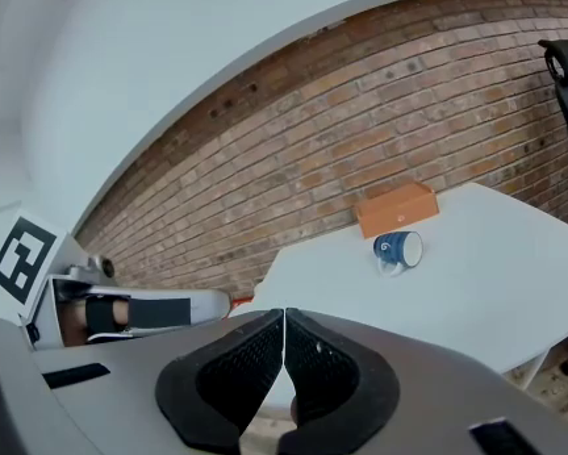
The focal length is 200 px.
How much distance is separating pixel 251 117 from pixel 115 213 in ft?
3.838

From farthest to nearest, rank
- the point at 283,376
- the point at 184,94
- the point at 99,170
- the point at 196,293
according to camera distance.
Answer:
the point at 99,170 > the point at 184,94 > the point at 283,376 > the point at 196,293

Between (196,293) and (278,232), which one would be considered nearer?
(196,293)

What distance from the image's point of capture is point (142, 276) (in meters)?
1.271

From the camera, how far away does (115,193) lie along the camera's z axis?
1.045m

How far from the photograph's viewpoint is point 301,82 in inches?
23.09

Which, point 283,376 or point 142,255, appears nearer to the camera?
point 283,376

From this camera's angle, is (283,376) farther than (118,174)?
No

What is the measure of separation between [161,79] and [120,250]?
1.271 meters

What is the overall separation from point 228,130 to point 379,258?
694 mm

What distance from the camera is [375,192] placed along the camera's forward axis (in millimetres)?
669

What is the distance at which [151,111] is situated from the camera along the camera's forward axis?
0.612 meters

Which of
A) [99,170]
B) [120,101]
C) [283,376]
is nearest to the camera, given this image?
[283,376]

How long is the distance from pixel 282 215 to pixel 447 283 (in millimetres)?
601

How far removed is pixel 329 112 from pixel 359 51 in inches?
9.40

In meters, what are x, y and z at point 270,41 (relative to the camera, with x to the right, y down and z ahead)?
(-0.041, -0.557, 0.456)

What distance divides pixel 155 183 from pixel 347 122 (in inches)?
37.30

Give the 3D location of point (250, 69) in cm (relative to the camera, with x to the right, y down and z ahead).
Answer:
(-12.4, -58.5, 60.4)

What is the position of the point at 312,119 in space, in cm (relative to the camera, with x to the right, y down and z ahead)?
(9.9, -37.5, 62.9)

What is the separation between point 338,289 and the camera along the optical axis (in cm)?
45.7

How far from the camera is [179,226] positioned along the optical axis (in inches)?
38.28

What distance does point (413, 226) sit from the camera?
52.3 cm

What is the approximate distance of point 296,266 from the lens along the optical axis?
65.8 cm
